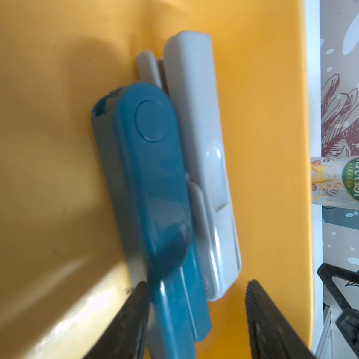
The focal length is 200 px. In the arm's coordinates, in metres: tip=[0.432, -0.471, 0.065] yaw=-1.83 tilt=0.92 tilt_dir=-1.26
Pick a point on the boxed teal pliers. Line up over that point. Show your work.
Boxed teal pliers: pixel (147, 186)
Going straight down, the gripper lands at: (180, 280)
Gap right in the image ≈ -0.020 m
Gap up in the image ≈ 0.047 m
Image right, in the arm's axes = (cos(yaw), sin(yaw)) = (cos(-1.83), sin(-1.83)) = (-0.256, -0.967)
Image up, in the arm's axes = (-sin(yaw), cos(yaw)) = (0.967, -0.256)
Move = gap right * image right + gap up * image up = -0.020 * (-0.256, -0.967) + 0.047 * (0.967, -0.256) = (0.051, 0.007) m
Target = tip + move = (0.432, -0.471) + (0.051, 0.007) = (0.483, -0.464) m
Distance to move = sqrt(0.051^2 + 0.007^2) = 0.051 m
Already lined up (within 0.02 m)? 0.051 >= 0.02, so no
